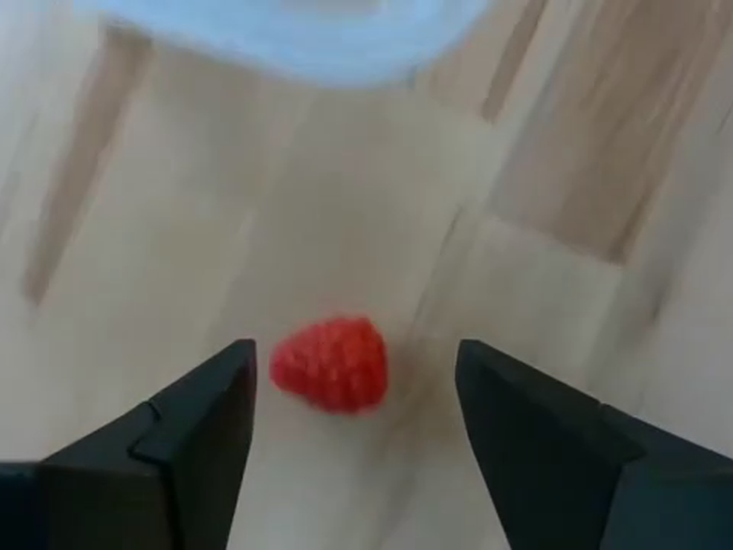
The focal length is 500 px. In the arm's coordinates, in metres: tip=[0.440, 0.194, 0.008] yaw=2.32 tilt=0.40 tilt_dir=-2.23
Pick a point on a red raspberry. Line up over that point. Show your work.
Red raspberry: at (329, 368)
Where the gripper would land: (366, 360)
Error right in the image ≈ -0.008 m
Error up in the image ≈ -0.002 m
Image right, in the arm's axes = (cos(yaw), sin(yaw)) = (cos(2.32), sin(2.32)) = (-0.681, 0.732)
Image up, in the arm's axes = (-sin(yaw), cos(yaw)) = (-0.732, -0.681)
Move = error right × image right + error up × image up = -0.008 × (-0.681, 0.732) + (-0.002) × (-0.732, -0.681) = (0.007, -0.004) m
Target = tip + move = (0.440, 0.194) + (0.007, -0.004) = (0.447, 0.190) m
Distance to move = √(0.007² + (-0.004)²) = 0.008 m
Already lined up (within 0.02 m)? 0.008 < 0.02, so yes
